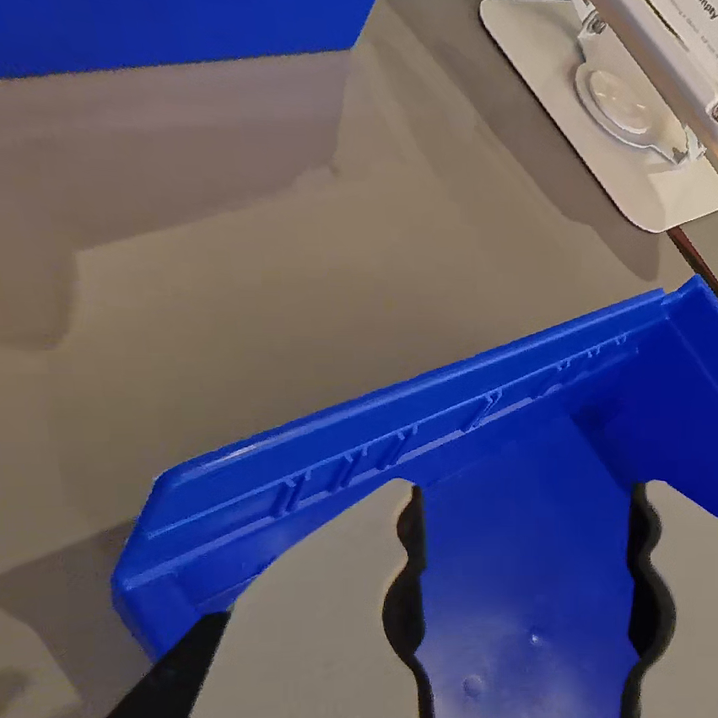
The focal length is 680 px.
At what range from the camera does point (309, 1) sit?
455mm

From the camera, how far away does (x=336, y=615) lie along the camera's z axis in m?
0.090

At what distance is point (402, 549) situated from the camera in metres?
0.103

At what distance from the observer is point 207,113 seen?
17.04 inches

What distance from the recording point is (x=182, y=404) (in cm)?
32.4

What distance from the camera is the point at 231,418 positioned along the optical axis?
0.328 meters

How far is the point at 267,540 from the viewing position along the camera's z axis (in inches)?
10.36

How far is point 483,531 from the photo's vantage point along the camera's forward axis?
0.330 meters

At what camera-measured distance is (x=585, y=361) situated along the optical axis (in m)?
0.328
